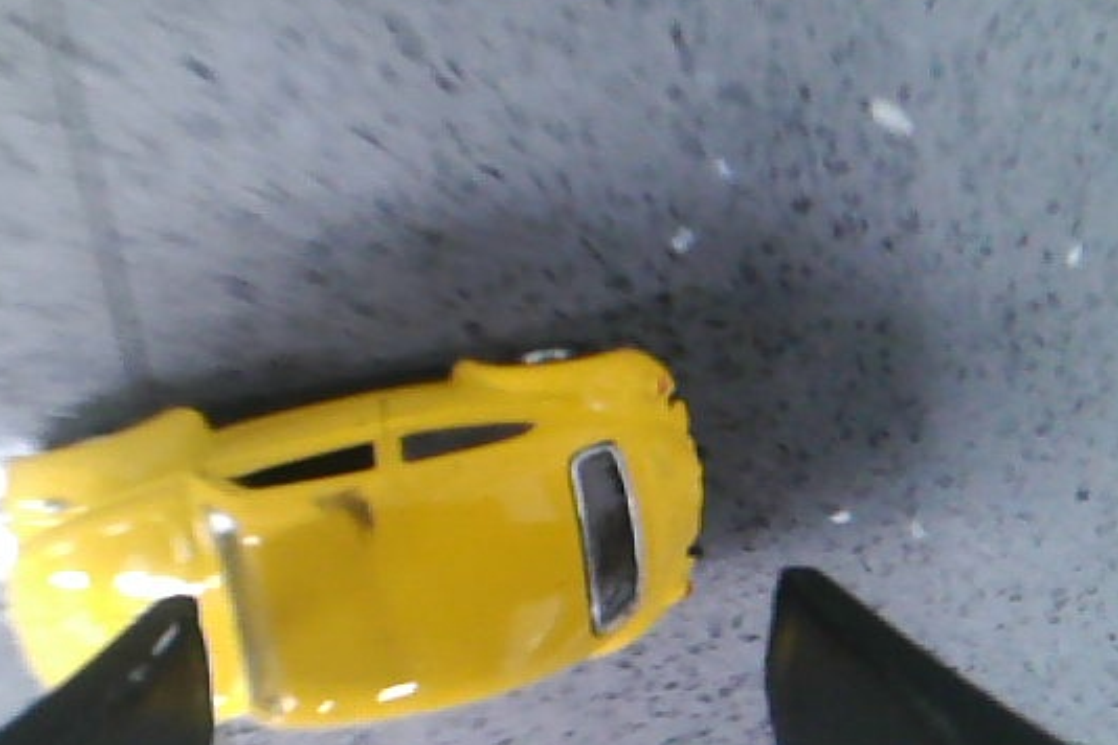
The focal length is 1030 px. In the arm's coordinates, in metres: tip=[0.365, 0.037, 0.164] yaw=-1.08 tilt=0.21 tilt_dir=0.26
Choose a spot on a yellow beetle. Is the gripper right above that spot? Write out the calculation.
Yellow beetle: pixel (430, 545)
Spot straight below the gripper: (497, 590)
Offset right in the picture ≈ -0.009 m
Offset up in the picture ≈ 0.006 m
Picture right, in the arm's axes = (cos(yaw), sin(yaw)) = (cos(-1.08), sin(-1.08)) = (0.471, -0.882)
Picture up, in the arm's axes = (-sin(yaw), cos(yaw)) = (0.882, 0.471)
Move = offset right · picture right + offset up · picture up = -0.009 · (0.471, -0.882) + 0.006 · (0.882, 0.471) = (0.001, 0.011) m
Target = tip + move = (0.365, 0.037) + (0.001, 0.011) = (0.366, 0.048) m
Length of the move = √(0.001² + 0.011²) = 0.011 m
Lined up (within 0.02 m)? 0.011 < 0.02, so yes
